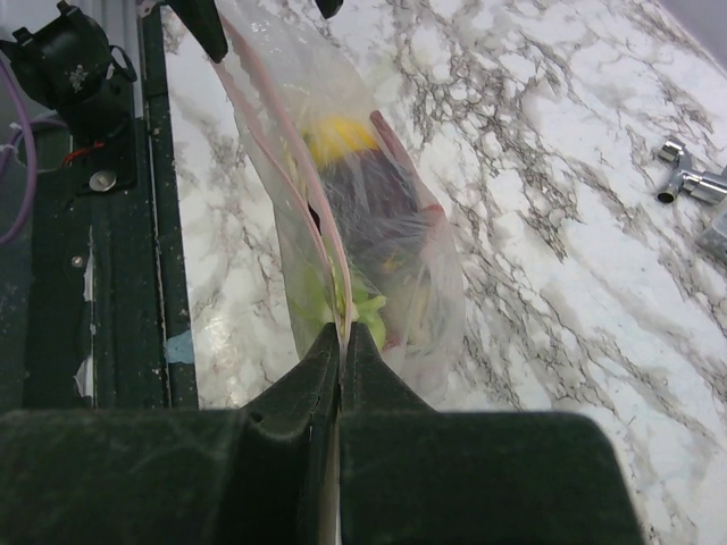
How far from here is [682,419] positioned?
38.6 cm

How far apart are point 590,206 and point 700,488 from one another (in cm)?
28.2

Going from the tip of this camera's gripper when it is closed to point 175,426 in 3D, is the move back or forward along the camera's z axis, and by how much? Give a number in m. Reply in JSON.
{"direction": "back", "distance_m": 0.115}

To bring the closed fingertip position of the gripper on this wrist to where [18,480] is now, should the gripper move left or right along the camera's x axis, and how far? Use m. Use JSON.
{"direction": "left", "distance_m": 0.019}

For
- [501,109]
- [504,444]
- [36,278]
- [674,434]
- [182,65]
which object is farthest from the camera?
[182,65]

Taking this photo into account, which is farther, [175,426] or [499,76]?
[499,76]

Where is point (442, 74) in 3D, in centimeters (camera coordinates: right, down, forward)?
(9.9, -26.3, 58.2)

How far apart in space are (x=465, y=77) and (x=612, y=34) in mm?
231

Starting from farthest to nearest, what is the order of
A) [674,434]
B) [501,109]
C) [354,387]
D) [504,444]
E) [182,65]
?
[182,65], [501,109], [674,434], [354,387], [504,444]

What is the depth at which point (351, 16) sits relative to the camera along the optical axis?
0.64 metres

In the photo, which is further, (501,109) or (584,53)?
(584,53)

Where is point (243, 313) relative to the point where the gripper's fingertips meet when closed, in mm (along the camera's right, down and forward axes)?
(-114, 18, 287)

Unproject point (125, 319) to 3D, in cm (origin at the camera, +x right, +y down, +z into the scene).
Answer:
(-23.7, 4.4, 43.5)

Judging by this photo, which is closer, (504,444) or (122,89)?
(504,444)

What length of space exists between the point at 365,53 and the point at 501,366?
446 millimetres

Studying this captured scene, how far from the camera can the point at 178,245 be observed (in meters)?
0.47

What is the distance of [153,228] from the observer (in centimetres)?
48.4

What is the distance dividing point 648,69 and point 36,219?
2.525ft

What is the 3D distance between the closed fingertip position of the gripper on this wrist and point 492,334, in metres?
0.30

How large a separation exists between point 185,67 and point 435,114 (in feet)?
1.12

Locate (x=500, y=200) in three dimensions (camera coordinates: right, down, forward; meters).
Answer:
(0.147, -0.082, 0.491)

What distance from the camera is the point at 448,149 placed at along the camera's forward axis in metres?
0.53

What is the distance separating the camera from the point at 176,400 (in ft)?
1.32

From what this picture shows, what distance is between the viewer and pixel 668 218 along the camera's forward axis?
47.9 cm

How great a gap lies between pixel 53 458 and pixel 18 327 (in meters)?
0.51

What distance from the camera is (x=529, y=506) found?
0.03 m

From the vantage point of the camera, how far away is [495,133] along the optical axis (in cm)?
53.5
